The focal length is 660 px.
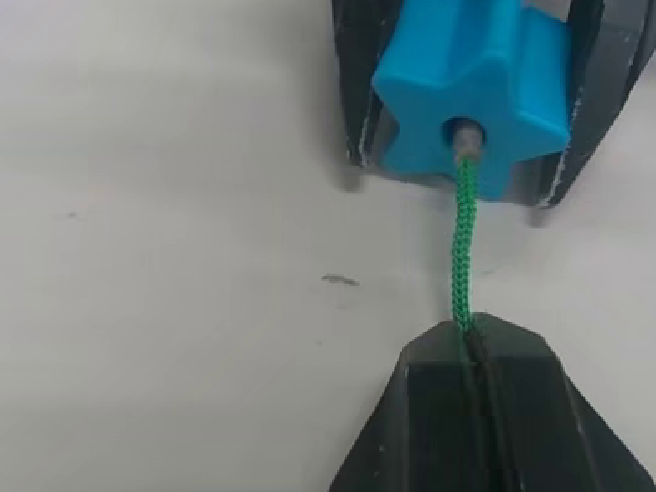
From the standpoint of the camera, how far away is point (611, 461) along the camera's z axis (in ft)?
0.203

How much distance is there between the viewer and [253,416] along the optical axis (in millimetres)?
94

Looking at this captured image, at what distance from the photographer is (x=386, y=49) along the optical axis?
0.345 ft

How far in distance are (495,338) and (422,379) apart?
1.5 centimetres

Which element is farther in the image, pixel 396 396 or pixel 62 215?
pixel 62 215

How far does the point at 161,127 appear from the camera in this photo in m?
0.125

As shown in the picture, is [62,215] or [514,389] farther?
[62,215]

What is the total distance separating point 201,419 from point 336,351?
2.2 centimetres

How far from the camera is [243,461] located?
9.1cm

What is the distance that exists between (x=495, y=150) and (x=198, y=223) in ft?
0.166

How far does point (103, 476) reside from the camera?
91 millimetres

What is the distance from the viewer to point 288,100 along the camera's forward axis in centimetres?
12.9

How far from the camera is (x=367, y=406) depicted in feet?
0.311

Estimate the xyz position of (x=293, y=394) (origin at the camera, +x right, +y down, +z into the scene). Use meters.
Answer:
(-0.005, 0.022, 0.096)

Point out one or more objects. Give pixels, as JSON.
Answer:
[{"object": "green lace", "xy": [462, 243]}]

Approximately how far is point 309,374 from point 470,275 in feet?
0.105

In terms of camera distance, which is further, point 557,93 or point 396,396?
point 557,93

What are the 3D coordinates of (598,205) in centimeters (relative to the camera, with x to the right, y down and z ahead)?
(5.0, -0.8, 11.7)
